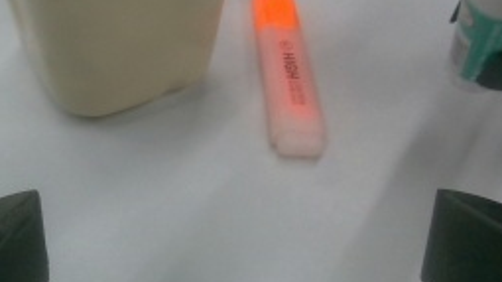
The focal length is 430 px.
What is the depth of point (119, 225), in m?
0.17
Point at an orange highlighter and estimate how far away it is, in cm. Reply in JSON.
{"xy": [296, 117], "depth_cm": 19.7}
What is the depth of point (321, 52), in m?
0.24
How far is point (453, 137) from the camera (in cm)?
22.3
